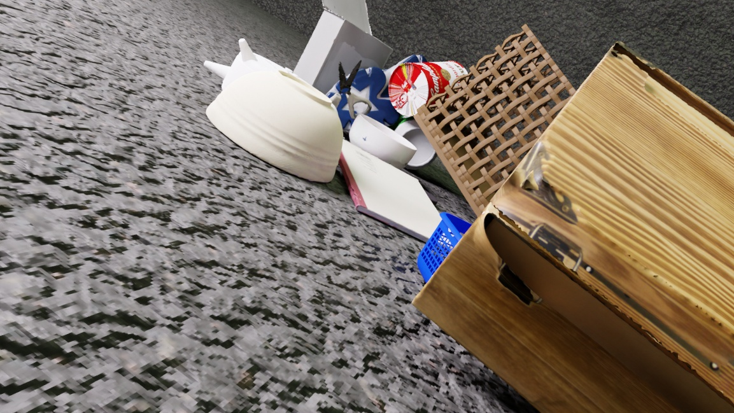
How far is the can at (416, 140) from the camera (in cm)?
104.5
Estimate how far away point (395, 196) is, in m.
0.707
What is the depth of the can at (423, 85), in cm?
98.1
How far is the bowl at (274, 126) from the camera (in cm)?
62.6
